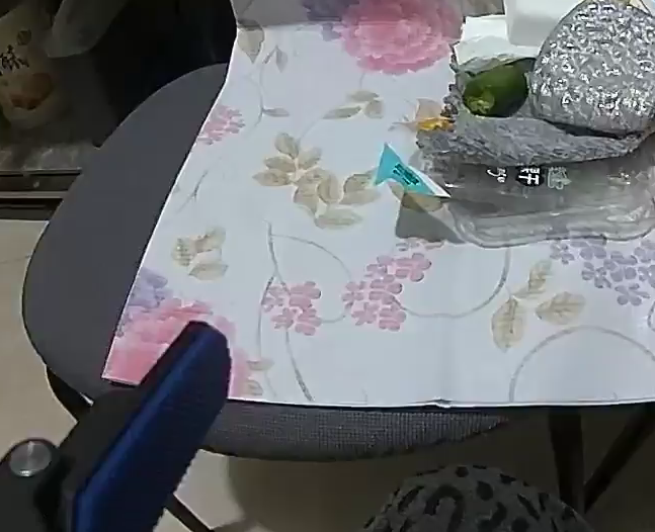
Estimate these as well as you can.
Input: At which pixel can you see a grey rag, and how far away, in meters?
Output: x=531, y=141, 0.361 meters
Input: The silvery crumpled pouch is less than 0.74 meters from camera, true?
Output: yep
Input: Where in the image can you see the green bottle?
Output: This image doesn't seem to have a green bottle in it.
